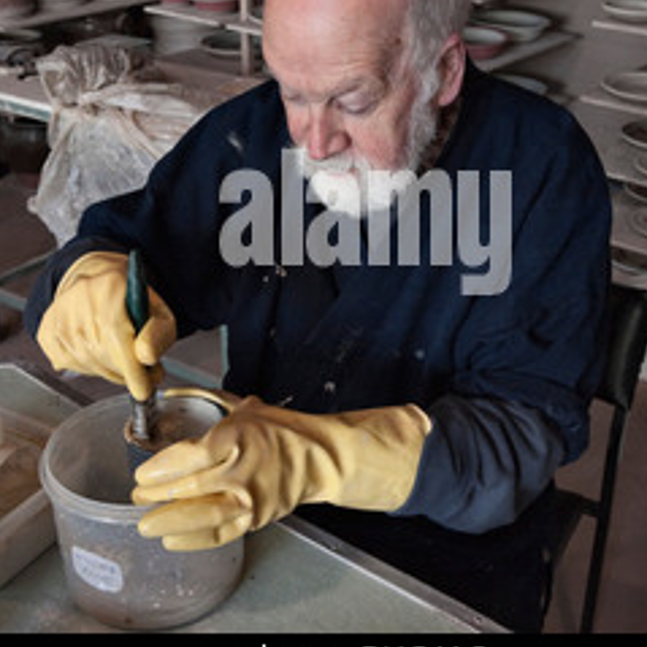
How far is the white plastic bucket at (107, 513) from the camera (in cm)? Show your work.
Edges: (170, 387), (168, 628)
Actual size: about 23.6 cm
Apparent size = sqrt((170 - 168)^2 + (628 - 387)^2) = 241 px
Focal length: about 970 px
Distance = focal length * actual size / apparent size = 970 * 23.6 / 241 = 95.0 cm
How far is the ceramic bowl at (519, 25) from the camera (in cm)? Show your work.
Edges: (476, 16), (550, 29)
Actual size: about 27.1 cm
Apparent size = sqrt((550 - 476)^2 + (29 - 16)^2) = 75 px
Distance = focal length * actual size / apparent size = 970 * 27.1 / 75 = 350.5 cm
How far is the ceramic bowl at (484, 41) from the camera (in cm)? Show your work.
Edges: (465, 43), (511, 43)
Actual size: about 15.5 cm
Apparent size = 511 - 465 = 46 px
Distance = focal length * actual size / apparent size = 970 * 15.5 / 46 = 326.8 cm
